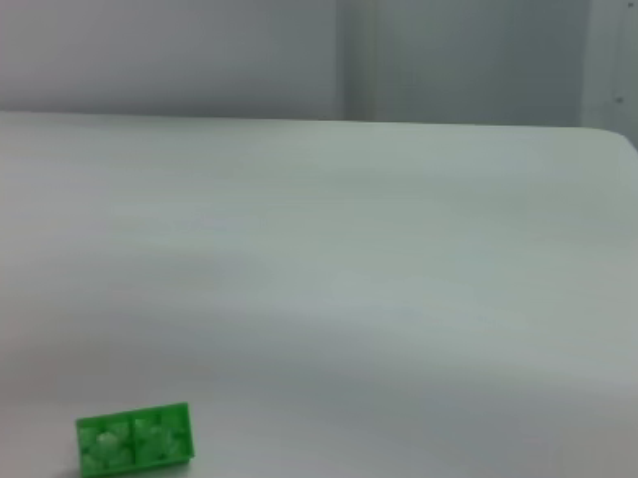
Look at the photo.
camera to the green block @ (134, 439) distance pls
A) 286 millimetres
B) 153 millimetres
A) 286 millimetres

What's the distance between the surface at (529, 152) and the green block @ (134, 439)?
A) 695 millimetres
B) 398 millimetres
B) 398 millimetres

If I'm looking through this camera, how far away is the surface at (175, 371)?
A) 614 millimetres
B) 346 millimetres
B) 346 millimetres

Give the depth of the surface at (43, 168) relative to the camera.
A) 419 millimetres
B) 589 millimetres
B) 589 millimetres

